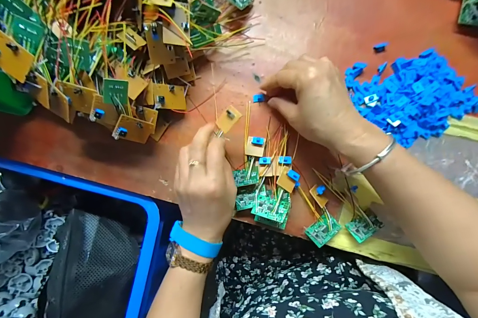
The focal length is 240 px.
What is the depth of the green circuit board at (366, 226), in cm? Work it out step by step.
Opposite edges: (351, 235), (376, 216)
Actual size: about 4.3 cm
Size in pixels = sqrt((376 - 351)^2 + (235 - 216)^2) = 31 px
Distance = focal length * actual size / size in pixels = 240 * 4.3 / 31 = 33.3 cm
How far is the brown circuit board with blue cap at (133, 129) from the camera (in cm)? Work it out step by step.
Opposite edges: (116, 122), (153, 132)
Actual size: about 4.7 cm
Size in pixels = sqrt((153 - 116)^2 + (132 - 122)^2) = 38 px
Distance = focal length * actual size / size in pixels = 240 * 4.7 / 38 = 29.7 cm
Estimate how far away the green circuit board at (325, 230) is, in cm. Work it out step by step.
Opposite edges: (311, 240), (335, 219)
Actual size: about 4.4 cm
Size in pixels = sqrt((335 - 311)^2 + (240 - 219)^2) = 32 px
Distance = focal length * actual size / size in pixels = 240 * 4.4 / 32 = 33.0 cm
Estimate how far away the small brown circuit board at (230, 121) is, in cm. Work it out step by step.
Opposite edges: (236, 109), (218, 129)
Actual size: about 3.2 cm
Size in pixels = sqrt((236 - 218)^2 + (129 - 109)^2) = 27 px
Distance = focal length * actual size / size in pixels = 240 * 3.2 / 27 = 28.4 cm
